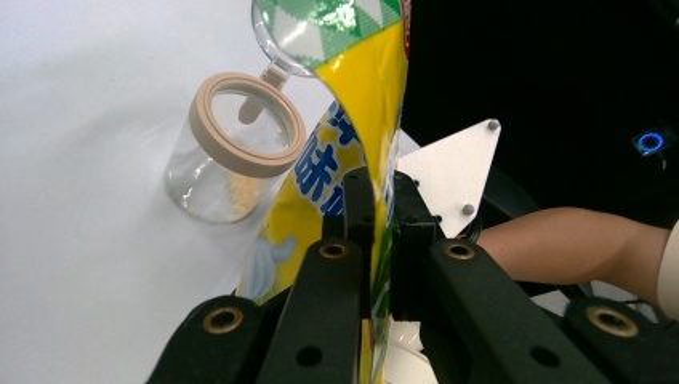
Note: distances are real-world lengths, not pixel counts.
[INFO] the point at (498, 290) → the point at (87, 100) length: 32 cm.
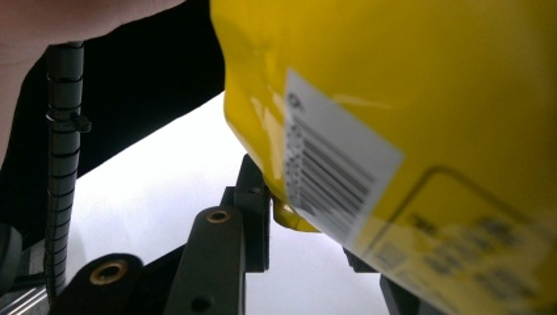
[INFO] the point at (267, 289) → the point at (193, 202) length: 12 cm.
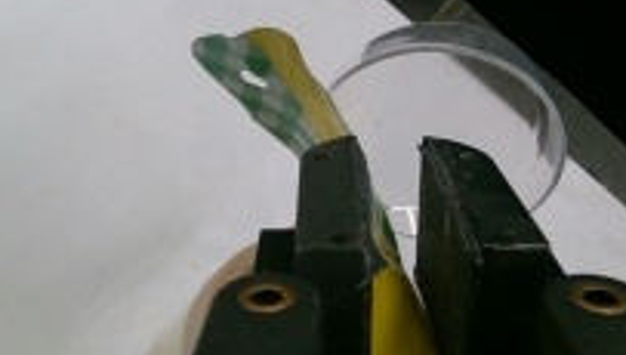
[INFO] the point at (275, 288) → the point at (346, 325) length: 1 cm.
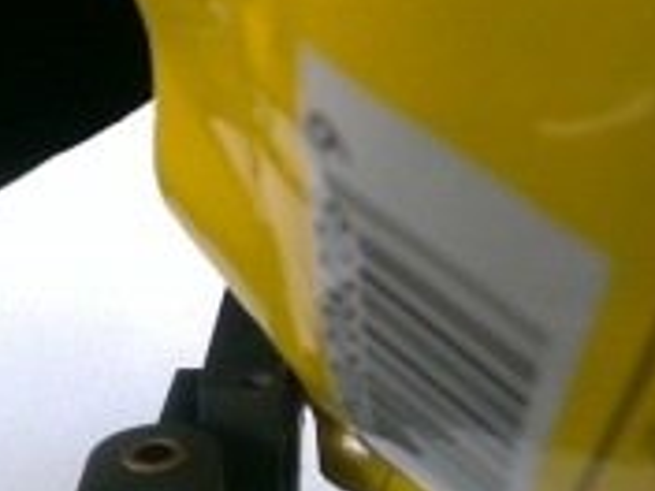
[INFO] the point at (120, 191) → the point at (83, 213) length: 2 cm.
